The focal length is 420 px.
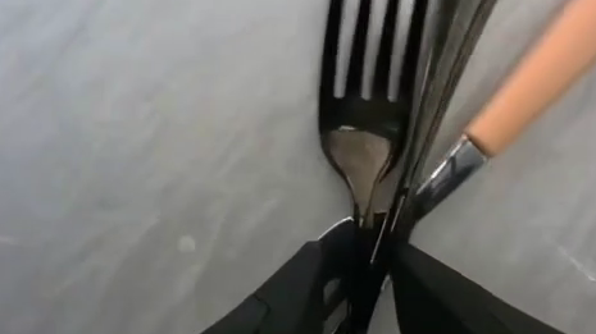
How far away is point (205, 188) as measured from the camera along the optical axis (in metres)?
0.113

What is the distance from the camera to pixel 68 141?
111mm

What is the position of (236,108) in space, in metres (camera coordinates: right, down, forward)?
(-0.016, -0.015, 0.112)

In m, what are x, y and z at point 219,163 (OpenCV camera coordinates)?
(-0.021, -0.001, 0.113)

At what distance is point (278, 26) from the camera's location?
0.111 metres

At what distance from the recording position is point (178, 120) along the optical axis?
4.40 inches

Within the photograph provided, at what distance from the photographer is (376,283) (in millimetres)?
108

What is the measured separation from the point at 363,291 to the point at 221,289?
0.039 meters

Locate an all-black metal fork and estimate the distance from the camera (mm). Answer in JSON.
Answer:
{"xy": [368, 95], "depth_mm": 104}

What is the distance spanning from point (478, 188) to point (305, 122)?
5.2 centimetres

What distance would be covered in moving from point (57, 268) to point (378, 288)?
8.6 centimetres

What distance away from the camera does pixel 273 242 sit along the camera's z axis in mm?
115

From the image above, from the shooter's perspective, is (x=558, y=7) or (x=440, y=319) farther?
(x=558, y=7)

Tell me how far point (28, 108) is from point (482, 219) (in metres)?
0.125

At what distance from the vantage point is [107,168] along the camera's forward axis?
4.41 inches

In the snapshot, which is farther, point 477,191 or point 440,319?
point 477,191

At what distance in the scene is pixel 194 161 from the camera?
113 millimetres
